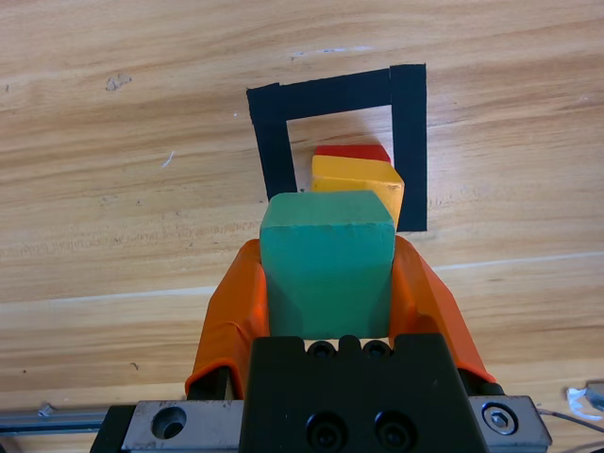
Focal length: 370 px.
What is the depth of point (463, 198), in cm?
23.4
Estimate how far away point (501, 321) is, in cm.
26.8
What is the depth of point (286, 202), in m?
0.14
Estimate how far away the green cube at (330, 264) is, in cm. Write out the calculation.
True span: about 4.2 cm
Edge pixels: (263, 266), (392, 264)
Apparent span = sqrt((392 - 263)^2 + (266 - 264)^2) = 129 px
Depth = focal length * true span / apparent span = 370 * 4.2 / 129 = 12.0 cm
